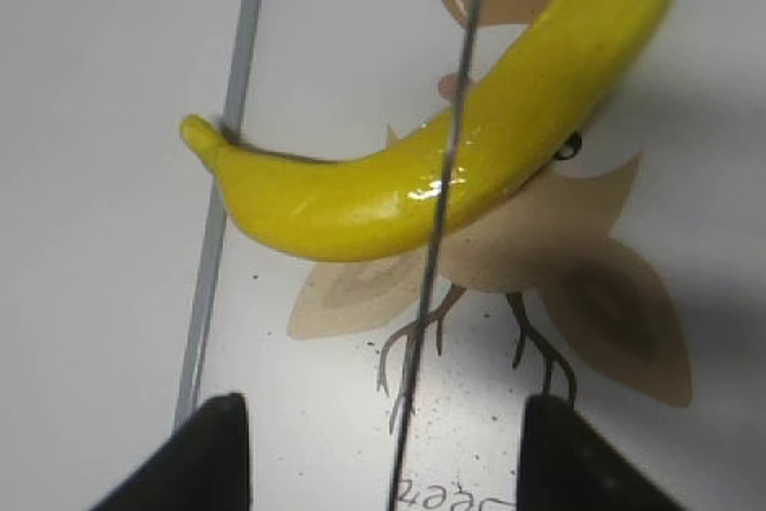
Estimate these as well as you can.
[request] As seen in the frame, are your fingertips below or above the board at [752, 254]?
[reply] below
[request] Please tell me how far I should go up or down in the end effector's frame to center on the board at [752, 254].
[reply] 23 mm down
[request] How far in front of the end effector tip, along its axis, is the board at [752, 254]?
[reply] around 144 mm
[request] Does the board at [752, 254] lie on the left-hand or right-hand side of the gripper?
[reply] right
